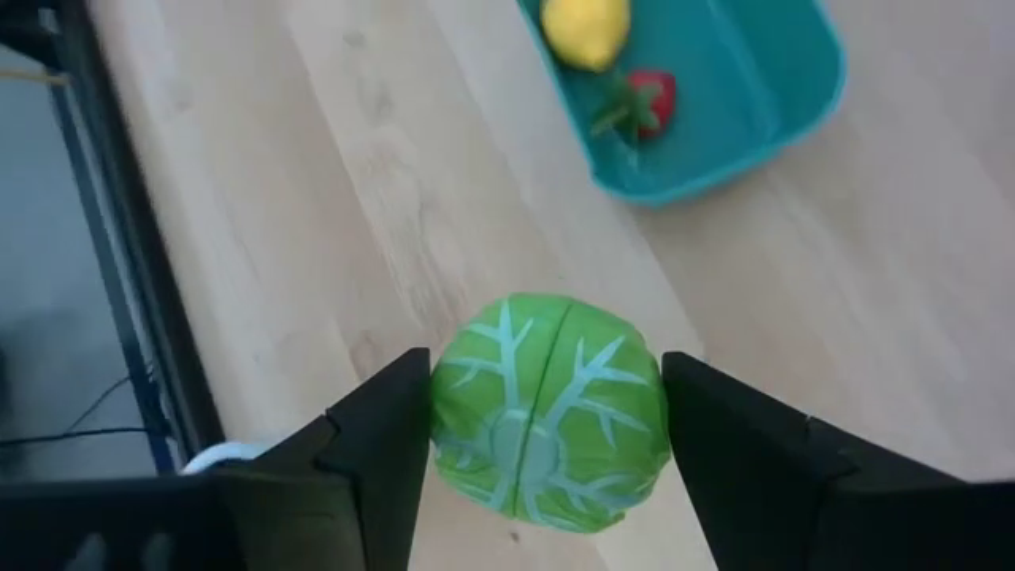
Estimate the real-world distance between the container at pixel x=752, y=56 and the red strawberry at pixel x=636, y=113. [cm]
Approx. 6.5 centimeters
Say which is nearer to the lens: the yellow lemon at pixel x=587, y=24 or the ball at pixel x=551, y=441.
The ball
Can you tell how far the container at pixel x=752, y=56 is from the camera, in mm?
Approx. 250 millimeters
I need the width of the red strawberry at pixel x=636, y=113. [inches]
Approx. 1.3 inches
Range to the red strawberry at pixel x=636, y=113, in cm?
Approx. 24.8 centimeters
